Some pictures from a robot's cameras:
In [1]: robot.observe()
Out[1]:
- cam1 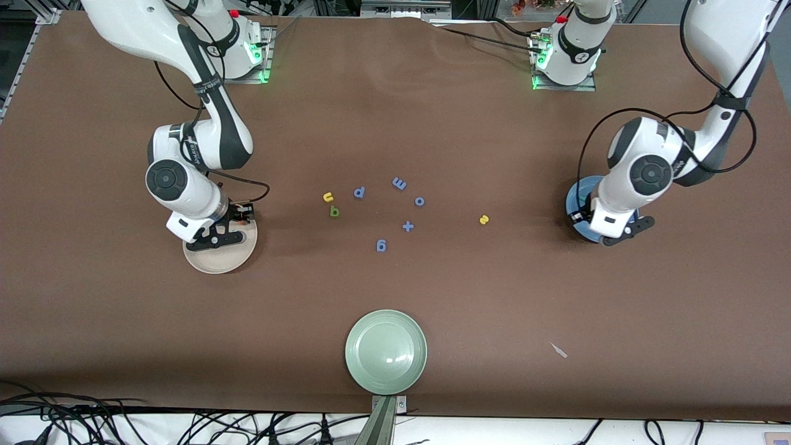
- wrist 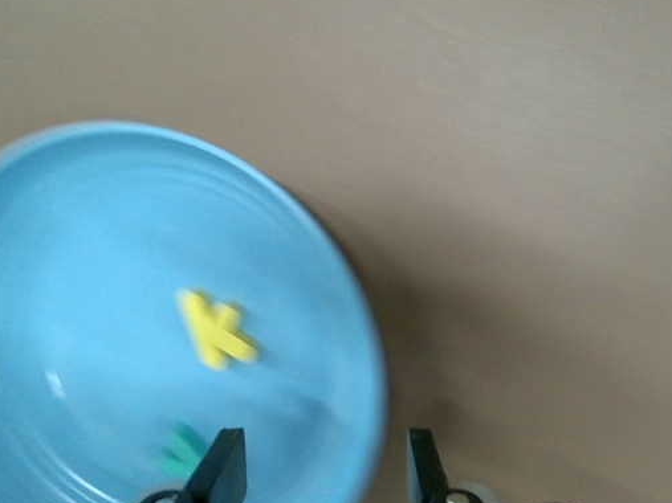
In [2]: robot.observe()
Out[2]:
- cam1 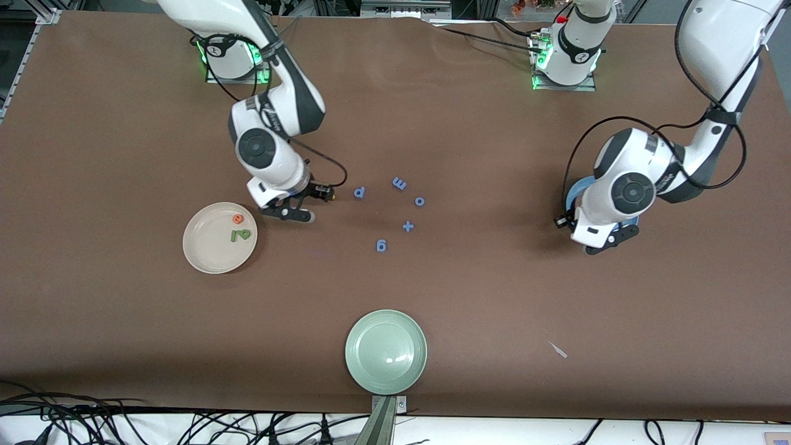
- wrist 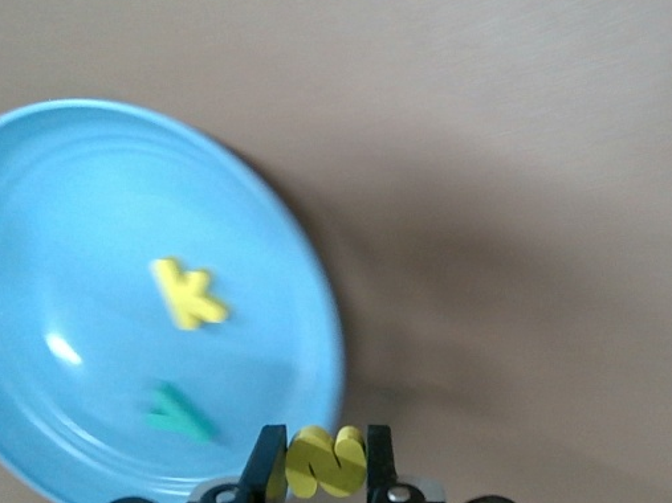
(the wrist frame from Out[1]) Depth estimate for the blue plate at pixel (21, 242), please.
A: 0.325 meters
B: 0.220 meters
B
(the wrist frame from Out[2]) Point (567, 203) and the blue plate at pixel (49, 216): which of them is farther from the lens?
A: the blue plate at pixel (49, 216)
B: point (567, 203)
A
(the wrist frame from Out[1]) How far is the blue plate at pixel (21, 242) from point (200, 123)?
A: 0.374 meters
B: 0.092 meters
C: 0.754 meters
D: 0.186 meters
B
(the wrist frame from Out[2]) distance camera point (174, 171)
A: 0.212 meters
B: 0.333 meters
A
